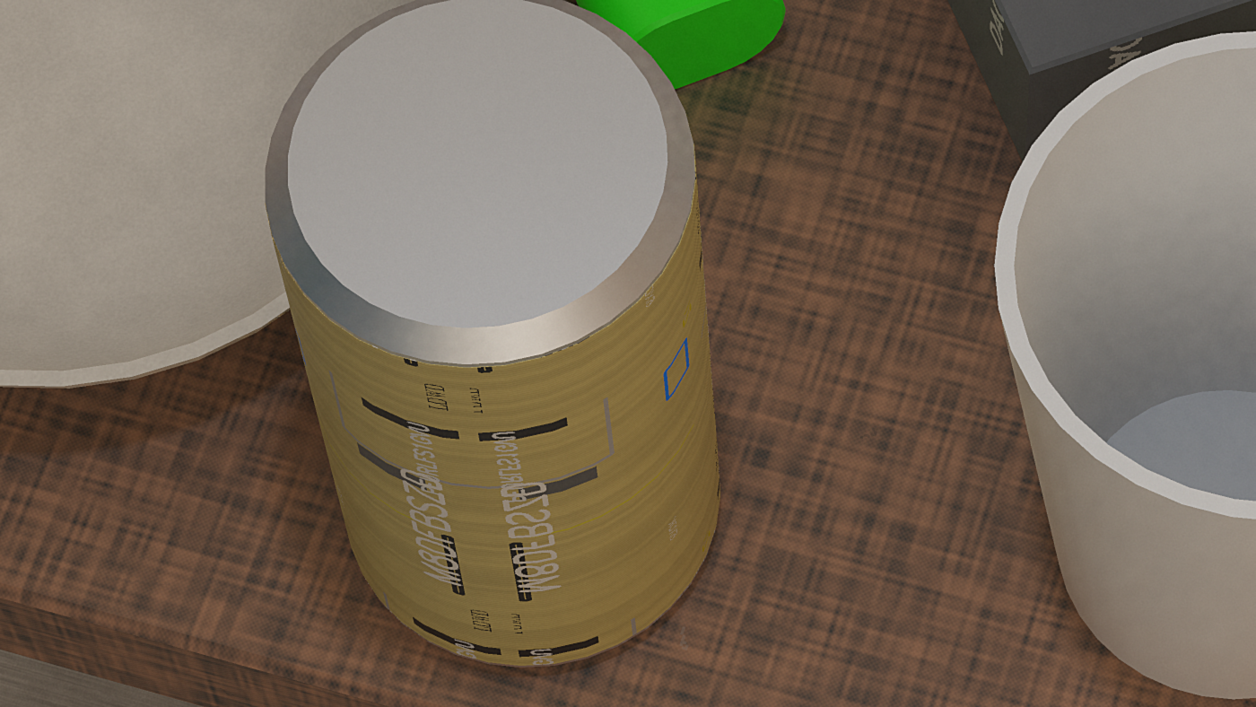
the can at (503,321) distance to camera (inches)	25.8
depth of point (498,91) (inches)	26.5
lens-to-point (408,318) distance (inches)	25.8
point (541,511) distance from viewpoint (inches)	27.7
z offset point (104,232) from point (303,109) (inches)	5.0
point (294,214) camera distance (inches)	26.2
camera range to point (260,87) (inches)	32.0
